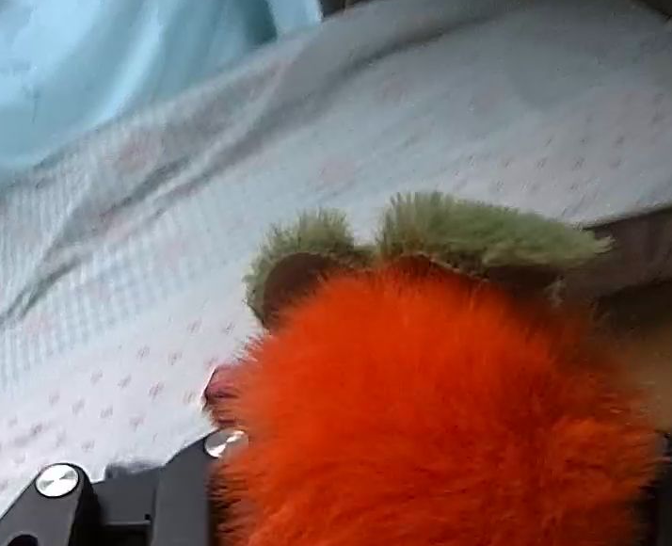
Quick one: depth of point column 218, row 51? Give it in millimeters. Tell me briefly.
Maybe 1013 mm.
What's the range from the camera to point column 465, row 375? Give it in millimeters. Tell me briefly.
73 mm or so.
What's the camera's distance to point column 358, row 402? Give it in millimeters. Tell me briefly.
Around 75 mm.
